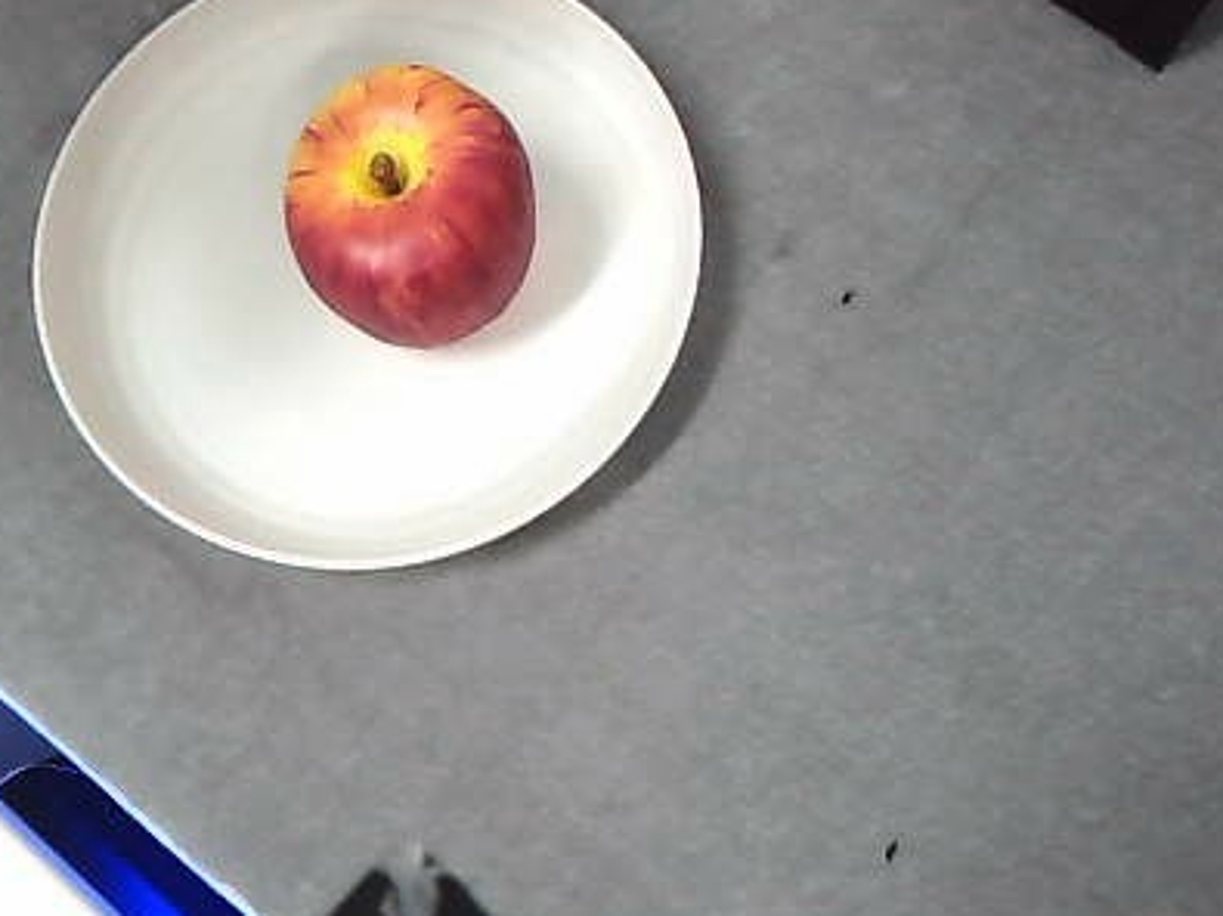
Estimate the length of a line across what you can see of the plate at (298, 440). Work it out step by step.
Real size: about 20.3 cm
Edges: (35, 258), (698, 258)
Apparent size = 698 - 35 = 663 px
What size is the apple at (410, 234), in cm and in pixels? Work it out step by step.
Real size: about 7.4 cm
Edges: (410, 66), (410, 345)
Apparent size = 345 - 66 = 279 px
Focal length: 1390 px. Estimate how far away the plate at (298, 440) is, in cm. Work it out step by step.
Distance from the camera = focal length * real size / apparent size = 1390 * 20.3 / 663 = 42.6 cm
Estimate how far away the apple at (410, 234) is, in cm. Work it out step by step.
Distance from the camera = focal length * real size / apparent size = 1390 * 7.4 / 279 = 36.9 cm
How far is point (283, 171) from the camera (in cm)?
44.7
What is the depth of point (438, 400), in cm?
42.3
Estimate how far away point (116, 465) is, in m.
0.42
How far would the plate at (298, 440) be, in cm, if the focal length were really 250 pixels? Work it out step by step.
Distance from the camera = focal length * real size / apparent size = 250 * 20.3 / 663 = 7.7 cm
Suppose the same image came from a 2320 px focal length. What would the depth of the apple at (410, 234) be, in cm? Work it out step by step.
Distance from the camera = focal length * real size / apparent size = 2320 * 7.4 / 279 = 61.5 cm
